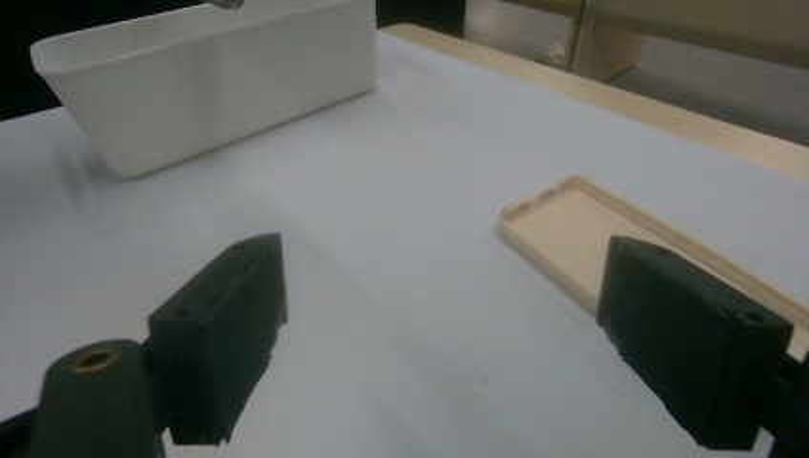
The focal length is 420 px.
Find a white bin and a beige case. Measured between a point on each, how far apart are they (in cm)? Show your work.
White bin: at (220, 81), depth ≈ 33.8 cm
Beige case: at (573, 233), depth ≈ 26.6 cm
Difference in the image plane ≈ 28.7 cm
Depth difference = 33.8 - 26.6 = 7.2 cm
Straight-line distance = sqrt(difference in the image plane^2 + depth difference^2) = sqrt(28.7^2 + 7.2^2) = 29.6 cm
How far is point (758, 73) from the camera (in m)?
1.93
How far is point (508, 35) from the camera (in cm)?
242.8
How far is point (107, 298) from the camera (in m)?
0.25
